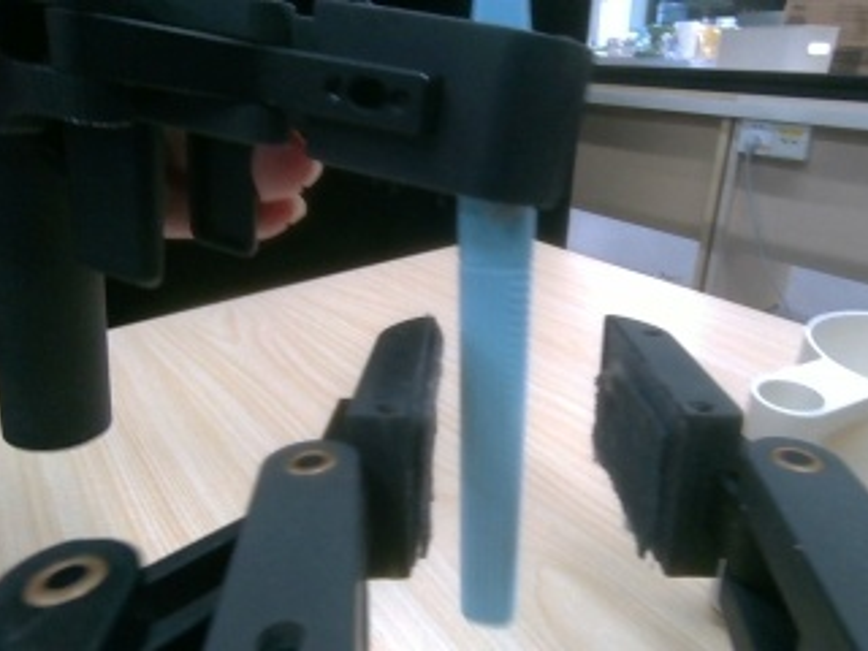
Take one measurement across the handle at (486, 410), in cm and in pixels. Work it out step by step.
Actual size ≈ 1.1 cm
Edges: (462, 410), (524, 410)
Size in pixels = 524 − 462 = 62 px
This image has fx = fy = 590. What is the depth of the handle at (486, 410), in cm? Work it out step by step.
Depth = focal length × actual size ÷ size in pixels = 590 × 1.1 ÷ 62 = 10.5 cm
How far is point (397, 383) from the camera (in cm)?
7.9
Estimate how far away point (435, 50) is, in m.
0.081
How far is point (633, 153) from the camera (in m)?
1.699
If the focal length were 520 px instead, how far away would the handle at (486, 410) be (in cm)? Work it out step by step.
Depth = focal length × actual size ÷ size in pixels = 520 × 1.1 ÷ 62 = 9.2 cm
